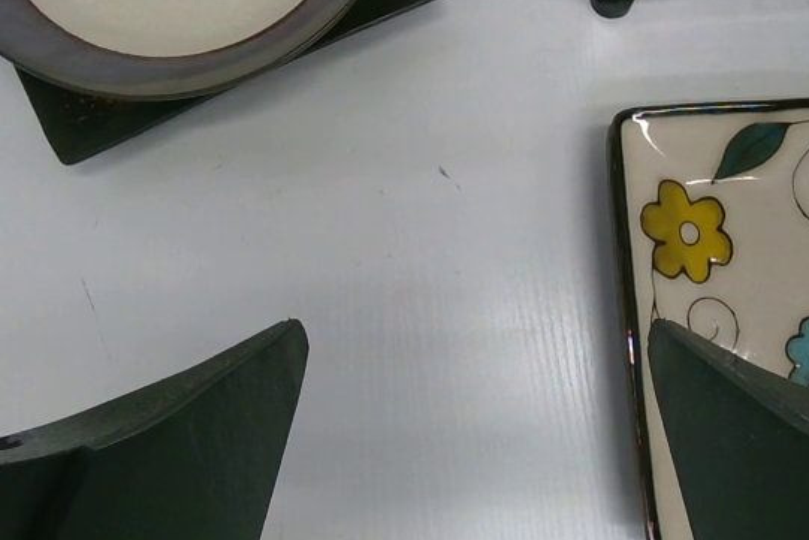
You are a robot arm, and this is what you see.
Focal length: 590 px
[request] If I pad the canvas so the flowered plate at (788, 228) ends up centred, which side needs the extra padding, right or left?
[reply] right
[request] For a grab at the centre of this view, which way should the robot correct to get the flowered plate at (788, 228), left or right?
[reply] right
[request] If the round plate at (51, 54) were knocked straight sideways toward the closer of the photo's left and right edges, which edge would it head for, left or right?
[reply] left
